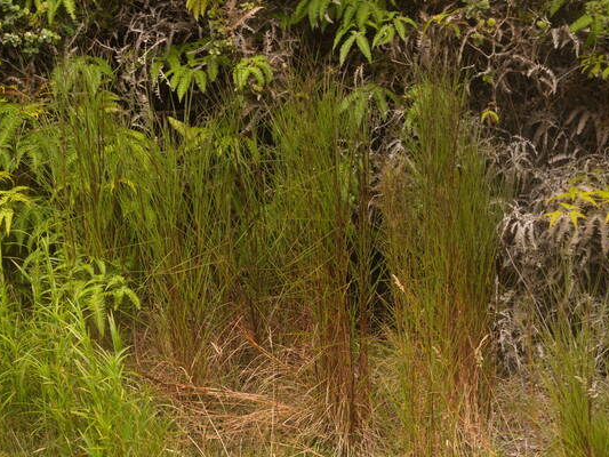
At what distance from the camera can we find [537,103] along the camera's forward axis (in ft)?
13.8

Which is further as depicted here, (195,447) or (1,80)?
(1,80)

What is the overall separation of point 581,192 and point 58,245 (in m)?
2.03

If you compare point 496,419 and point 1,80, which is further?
point 1,80

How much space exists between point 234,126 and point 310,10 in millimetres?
749

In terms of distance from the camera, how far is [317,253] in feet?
11.0

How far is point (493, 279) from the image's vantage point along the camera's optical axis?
3.58 m

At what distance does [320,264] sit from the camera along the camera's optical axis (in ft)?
10.8

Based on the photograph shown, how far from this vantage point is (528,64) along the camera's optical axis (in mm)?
4097

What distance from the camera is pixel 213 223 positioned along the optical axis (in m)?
3.68

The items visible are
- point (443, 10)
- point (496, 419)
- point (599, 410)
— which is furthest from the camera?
point (443, 10)

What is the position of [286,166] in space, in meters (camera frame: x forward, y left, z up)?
(3.66, 0.07, 0.24)

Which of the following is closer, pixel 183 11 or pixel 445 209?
pixel 445 209

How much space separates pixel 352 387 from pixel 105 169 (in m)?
1.29

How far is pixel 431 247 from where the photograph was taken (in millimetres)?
3218

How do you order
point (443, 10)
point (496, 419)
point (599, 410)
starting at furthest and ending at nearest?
point (443, 10) → point (496, 419) → point (599, 410)

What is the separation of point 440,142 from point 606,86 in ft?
4.08

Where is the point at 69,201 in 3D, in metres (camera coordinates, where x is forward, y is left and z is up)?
(3.63, 0.89, 0.10)

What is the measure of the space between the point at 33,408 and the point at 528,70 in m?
2.38

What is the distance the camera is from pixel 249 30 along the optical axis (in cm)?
445

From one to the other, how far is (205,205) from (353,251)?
673mm

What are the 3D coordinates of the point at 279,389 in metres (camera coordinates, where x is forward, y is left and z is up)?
(3.54, 0.09, -0.59)

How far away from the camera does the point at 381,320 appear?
446 centimetres
